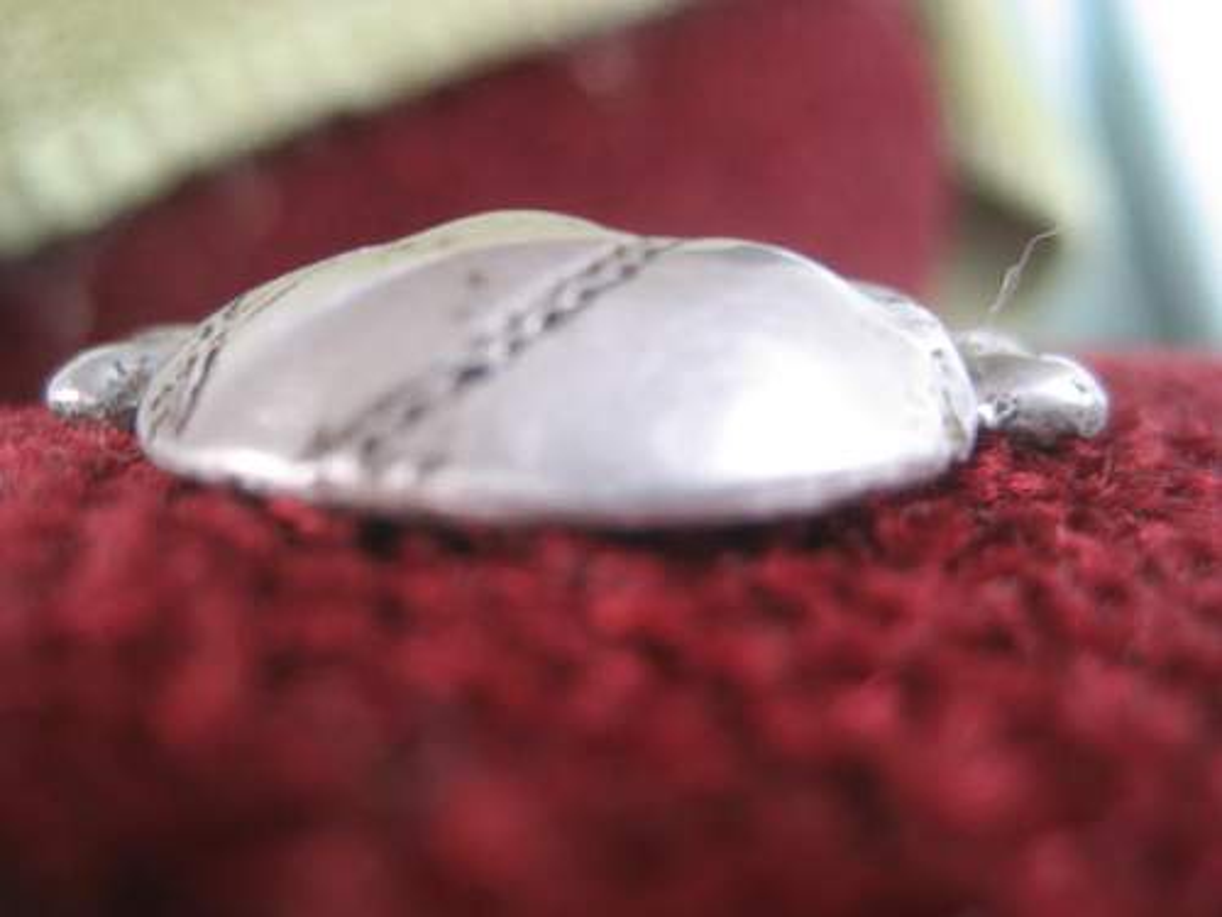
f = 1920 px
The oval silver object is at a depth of 4 centimeters.
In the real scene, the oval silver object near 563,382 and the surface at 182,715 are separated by 1 centimeter, point to point.
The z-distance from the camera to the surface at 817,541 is 4 centimeters.
